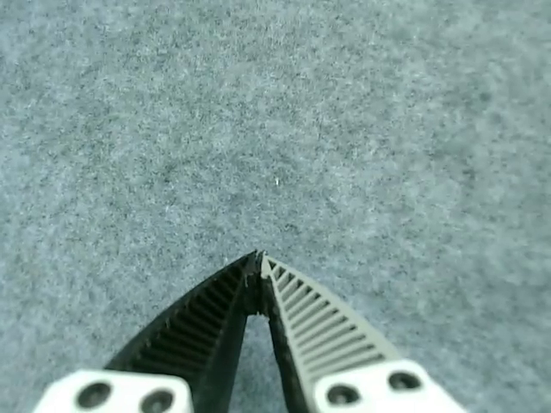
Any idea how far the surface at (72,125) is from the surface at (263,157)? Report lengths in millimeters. ~93 mm
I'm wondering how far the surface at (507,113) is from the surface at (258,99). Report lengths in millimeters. ~91 mm
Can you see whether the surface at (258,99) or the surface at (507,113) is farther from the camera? the surface at (258,99)
